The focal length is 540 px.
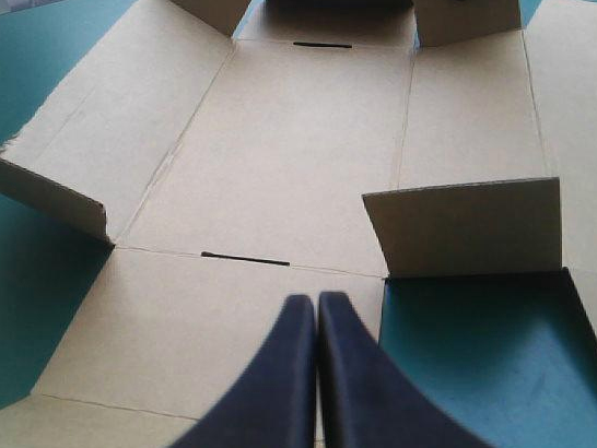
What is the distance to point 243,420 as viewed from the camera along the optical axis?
0.073 m

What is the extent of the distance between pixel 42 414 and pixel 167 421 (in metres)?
0.064

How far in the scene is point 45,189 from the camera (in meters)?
0.302

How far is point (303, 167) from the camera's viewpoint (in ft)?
1.325

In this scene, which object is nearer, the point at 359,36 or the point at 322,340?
the point at 322,340

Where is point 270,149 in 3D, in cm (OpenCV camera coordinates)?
(-2.2, -5.9, 42.1)

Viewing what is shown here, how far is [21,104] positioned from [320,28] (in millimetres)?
296

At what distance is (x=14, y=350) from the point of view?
314 millimetres

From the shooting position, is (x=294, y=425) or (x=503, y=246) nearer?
(x=294, y=425)

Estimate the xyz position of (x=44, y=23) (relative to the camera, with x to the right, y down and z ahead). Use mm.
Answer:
(-288, -229, 613)

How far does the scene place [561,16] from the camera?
541mm

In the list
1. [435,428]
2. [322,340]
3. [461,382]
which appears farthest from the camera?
[461,382]

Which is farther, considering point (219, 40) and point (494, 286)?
point (219, 40)

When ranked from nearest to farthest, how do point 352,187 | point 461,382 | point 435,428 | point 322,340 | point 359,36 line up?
point 435,428 < point 322,340 < point 461,382 < point 352,187 < point 359,36

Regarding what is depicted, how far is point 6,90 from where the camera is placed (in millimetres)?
517

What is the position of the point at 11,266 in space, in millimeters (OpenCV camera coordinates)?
(-184, 27, 358)

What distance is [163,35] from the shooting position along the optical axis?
46.0cm

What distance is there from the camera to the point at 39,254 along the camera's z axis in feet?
1.190

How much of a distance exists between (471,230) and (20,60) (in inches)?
19.43

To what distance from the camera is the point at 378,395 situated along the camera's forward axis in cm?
7.8

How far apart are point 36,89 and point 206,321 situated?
334 millimetres

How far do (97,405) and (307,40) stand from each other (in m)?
0.387

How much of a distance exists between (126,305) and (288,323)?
0.250 metres
